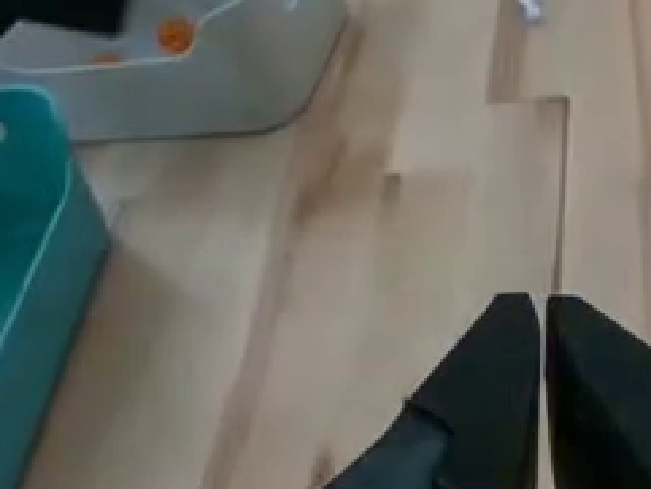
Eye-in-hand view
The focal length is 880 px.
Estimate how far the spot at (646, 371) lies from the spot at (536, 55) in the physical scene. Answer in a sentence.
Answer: In the real scene, the spot at (536, 55) and the spot at (646, 371) are separated by 388 mm, point to point.
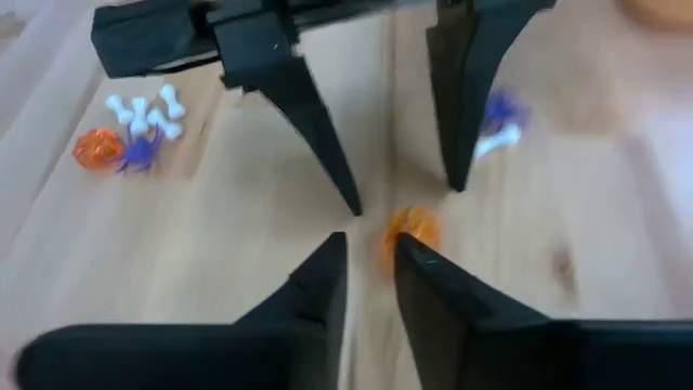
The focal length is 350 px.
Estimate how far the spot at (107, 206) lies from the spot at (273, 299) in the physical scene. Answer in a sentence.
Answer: In the real scene, the spot at (273, 299) and the spot at (107, 206) are separated by 157 mm, point to point.
